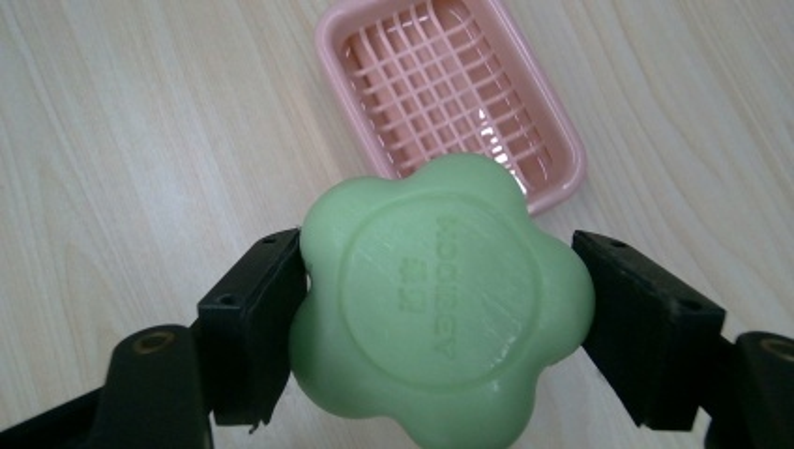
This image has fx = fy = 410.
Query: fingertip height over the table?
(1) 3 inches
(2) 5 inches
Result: 1
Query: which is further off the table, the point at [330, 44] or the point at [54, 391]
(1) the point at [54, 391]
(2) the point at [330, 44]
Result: 2
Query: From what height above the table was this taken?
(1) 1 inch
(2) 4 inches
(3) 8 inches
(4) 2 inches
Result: 3
